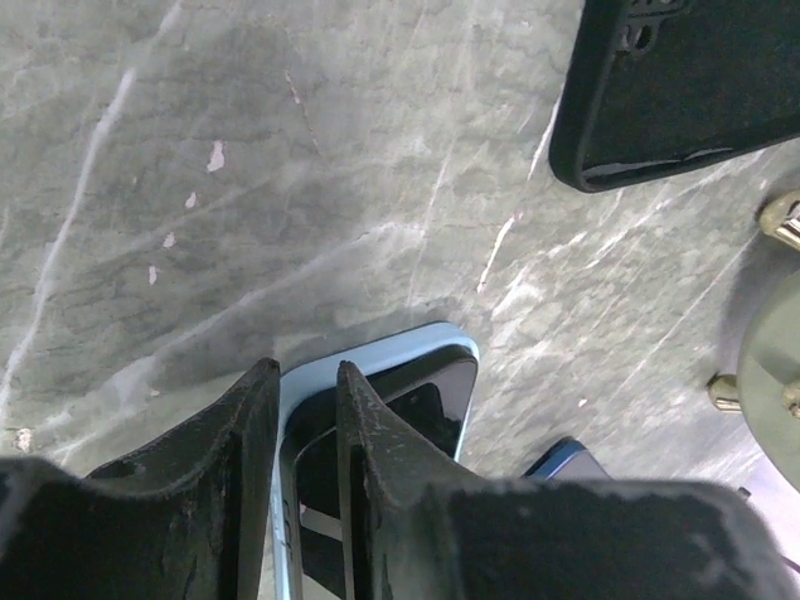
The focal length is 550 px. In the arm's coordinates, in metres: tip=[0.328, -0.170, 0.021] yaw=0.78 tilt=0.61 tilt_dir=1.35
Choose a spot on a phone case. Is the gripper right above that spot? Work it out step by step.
Phone case: at (706, 81)
Going straight down, the gripper lands at: (288, 348)
Error right in the image ~ 0.151 m
Error up in the image ~ 0.062 m
Image right, in the arm's axes = (cos(yaw), sin(yaw)) = (cos(0.78), sin(0.78)) = (0.711, 0.703)
Image up, in the arm's axes = (-sin(yaw), cos(yaw)) = (-0.703, 0.711)
Move = error right * image right + error up * image up = 0.151 * (0.711, 0.703) + 0.062 * (-0.703, 0.711) = (0.064, 0.150) m
Goal = tip + move = (0.328, -0.170) + (0.064, 0.150) = (0.392, -0.020) m
Length of the move = sqrt(0.064**2 + 0.150**2) = 0.163 m
Lined up (within 0.02 m)? 0.163 >= 0.02, so no
